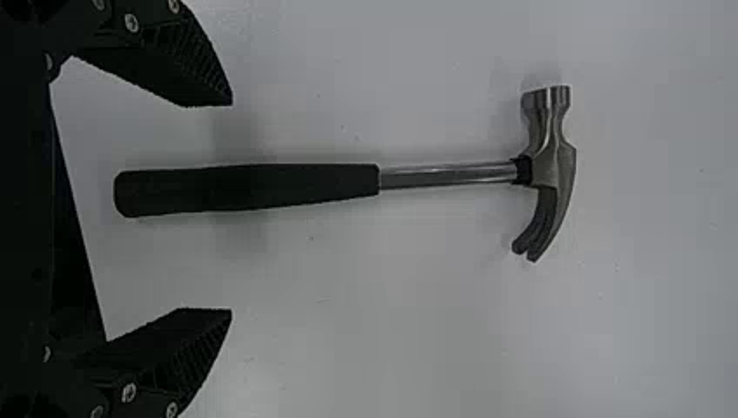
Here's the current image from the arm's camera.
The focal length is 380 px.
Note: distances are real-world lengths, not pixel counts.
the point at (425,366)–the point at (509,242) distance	10 centimetres.
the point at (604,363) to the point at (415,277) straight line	16 centimetres.
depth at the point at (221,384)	22 centimetres.
